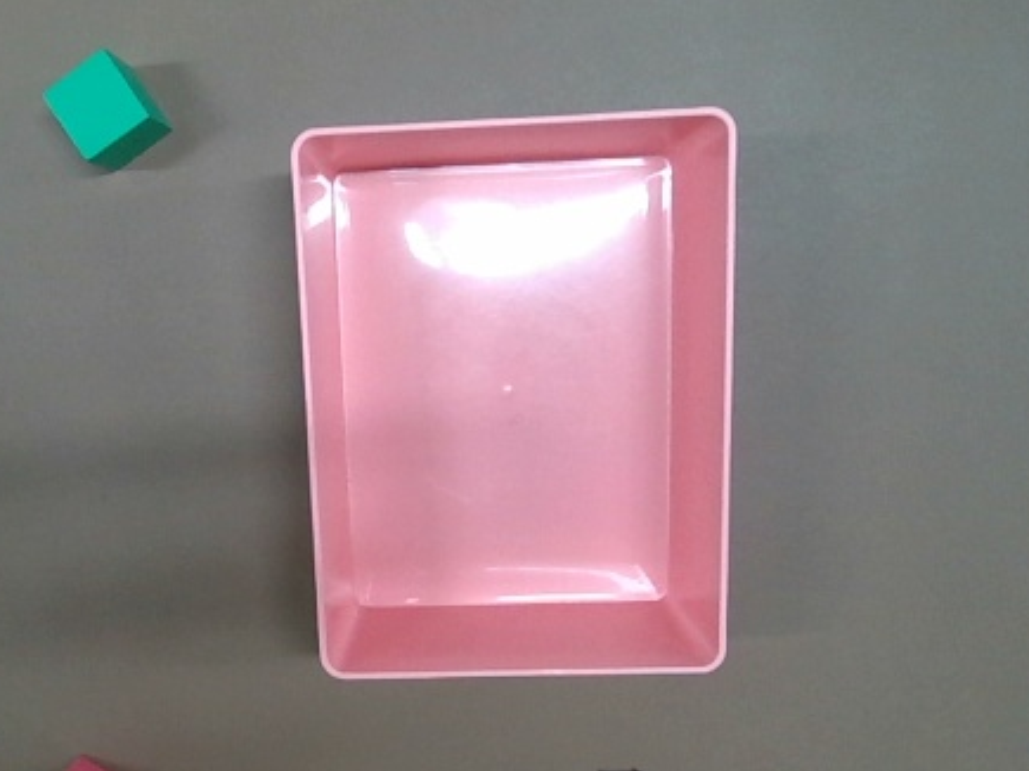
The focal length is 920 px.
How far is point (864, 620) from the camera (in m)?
0.628
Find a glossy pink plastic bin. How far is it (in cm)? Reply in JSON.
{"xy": [516, 282], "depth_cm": 60.2}
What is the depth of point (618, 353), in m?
0.606
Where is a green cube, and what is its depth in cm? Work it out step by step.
Pixel: (102, 105)
Endpoints: (69, 138), (142, 85)
Size in the image = sqrt((142 - 69)^2 + (138 - 85)^2) = 90 px
Actual size: about 5.5 cm
Depth = focal length * actual size / size in the image = 920 * 5.5 / 90 = 56.2 cm
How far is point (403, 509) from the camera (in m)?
0.636
